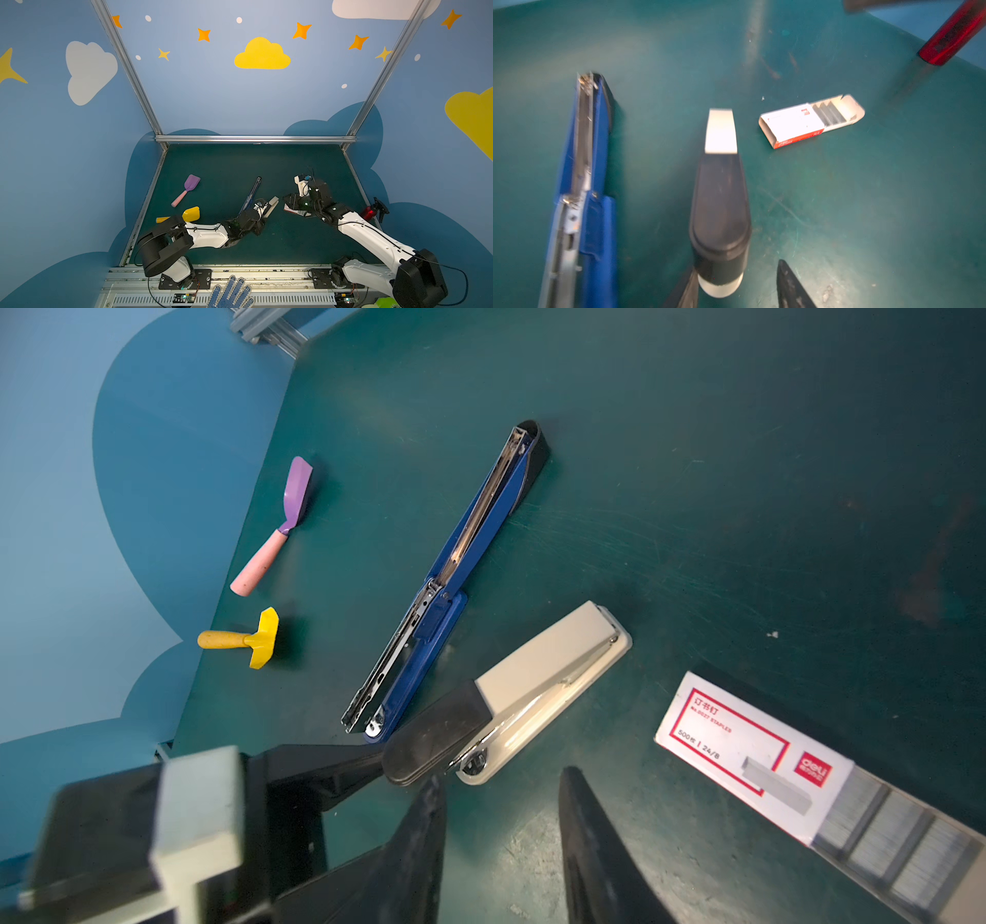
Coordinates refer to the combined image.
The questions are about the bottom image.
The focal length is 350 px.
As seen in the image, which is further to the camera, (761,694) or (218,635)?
(218,635)

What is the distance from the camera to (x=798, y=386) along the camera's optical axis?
7.73 inches

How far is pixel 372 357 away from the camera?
0.49 metres

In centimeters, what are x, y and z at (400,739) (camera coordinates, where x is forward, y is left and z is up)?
(18.2, 5.1, -7.4)

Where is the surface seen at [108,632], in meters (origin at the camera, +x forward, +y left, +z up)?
(0.525, 0.590, -0.064)

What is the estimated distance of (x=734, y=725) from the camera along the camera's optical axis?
0.17 meters

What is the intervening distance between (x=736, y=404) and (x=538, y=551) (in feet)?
0.49

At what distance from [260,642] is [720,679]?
500mm

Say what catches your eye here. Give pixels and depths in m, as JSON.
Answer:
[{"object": "blue stapler", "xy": [469, 547], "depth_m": 0.274}, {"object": "staples", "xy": [748, 751], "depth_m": 0.162}]

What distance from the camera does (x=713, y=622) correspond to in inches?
7.56

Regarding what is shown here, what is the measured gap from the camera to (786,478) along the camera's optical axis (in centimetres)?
18.9

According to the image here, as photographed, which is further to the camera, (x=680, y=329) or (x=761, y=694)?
(x=680, y=329)

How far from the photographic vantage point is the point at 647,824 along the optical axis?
187 mm

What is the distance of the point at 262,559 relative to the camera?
0.49 m

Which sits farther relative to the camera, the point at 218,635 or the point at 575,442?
the point at 218,635

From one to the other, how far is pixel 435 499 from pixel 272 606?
0.31m

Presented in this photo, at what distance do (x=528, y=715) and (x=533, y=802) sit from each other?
5.2 cm

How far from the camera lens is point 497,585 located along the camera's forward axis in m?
0.28
